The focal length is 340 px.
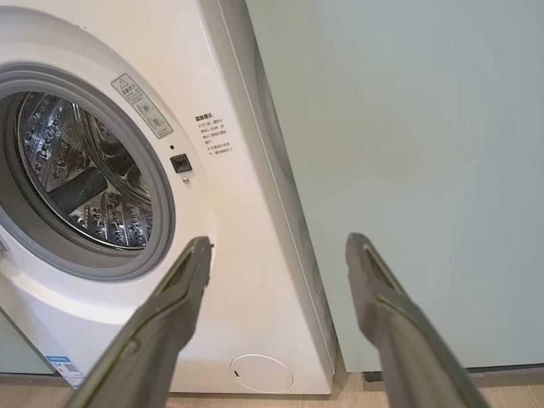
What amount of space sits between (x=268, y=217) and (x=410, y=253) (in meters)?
0.180

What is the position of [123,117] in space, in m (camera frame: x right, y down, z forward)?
(-0.179, -0.105, 0.398)

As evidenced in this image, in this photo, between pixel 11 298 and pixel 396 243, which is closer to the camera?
pixel 396 243

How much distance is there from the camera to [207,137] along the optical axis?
1.214ft

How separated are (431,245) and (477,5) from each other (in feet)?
0.841

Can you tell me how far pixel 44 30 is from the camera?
355mm

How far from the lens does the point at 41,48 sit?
0.370m

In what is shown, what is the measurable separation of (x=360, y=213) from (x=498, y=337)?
0.919 feet

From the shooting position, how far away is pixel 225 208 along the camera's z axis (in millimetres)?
416

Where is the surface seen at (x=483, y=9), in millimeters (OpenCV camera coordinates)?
(184, -169, 276)

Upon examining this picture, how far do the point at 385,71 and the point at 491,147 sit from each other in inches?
5.41

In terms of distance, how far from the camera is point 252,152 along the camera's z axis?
376 mm

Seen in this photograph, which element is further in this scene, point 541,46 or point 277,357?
point 277,357

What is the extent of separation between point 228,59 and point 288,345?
1.392ft

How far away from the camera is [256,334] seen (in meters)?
0.531

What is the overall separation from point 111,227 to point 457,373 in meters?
0.639

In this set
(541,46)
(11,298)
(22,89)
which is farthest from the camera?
(11,298)

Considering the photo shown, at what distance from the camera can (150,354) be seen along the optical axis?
2.64 inches

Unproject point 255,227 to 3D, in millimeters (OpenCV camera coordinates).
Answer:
(-21, 30, 423)

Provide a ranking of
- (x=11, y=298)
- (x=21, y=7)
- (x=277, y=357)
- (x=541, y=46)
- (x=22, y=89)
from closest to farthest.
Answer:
1. (x=541, y=46)
2. (x=21, y=7)
3. (x=22, y=89)
4. (x=277, y=357)
5. (x=11, y=298)

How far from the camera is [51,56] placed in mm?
373

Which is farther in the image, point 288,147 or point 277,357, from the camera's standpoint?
point 277,357

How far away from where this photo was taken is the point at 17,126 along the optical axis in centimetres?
51.2
